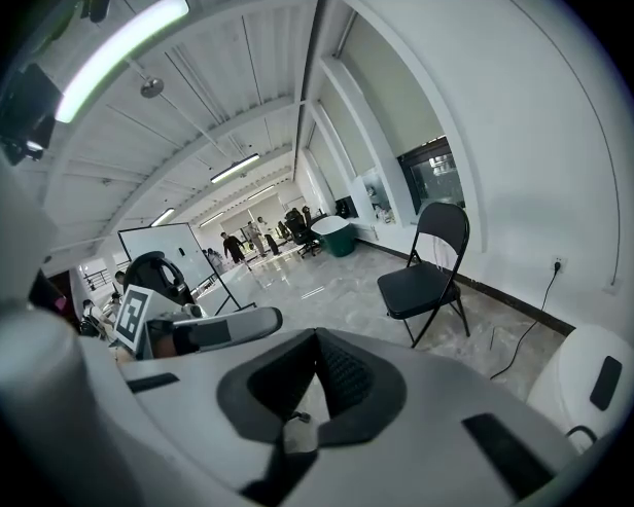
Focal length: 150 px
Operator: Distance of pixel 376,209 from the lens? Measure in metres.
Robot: 2.4
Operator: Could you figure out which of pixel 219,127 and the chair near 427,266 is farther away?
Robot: pixel 219,127
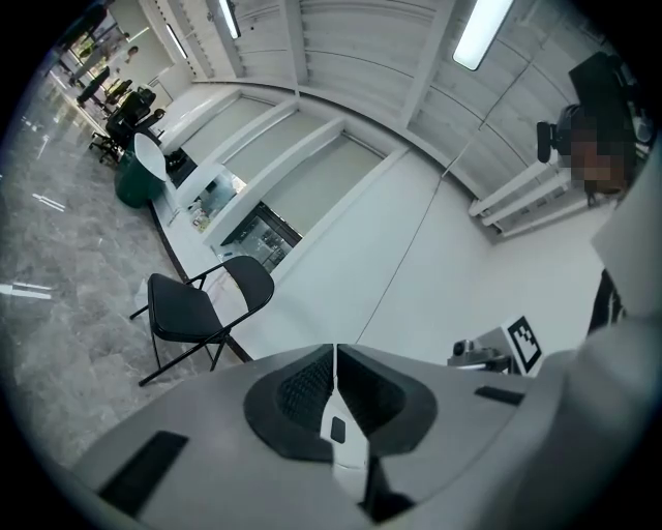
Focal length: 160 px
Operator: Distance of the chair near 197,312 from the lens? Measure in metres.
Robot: 0.7
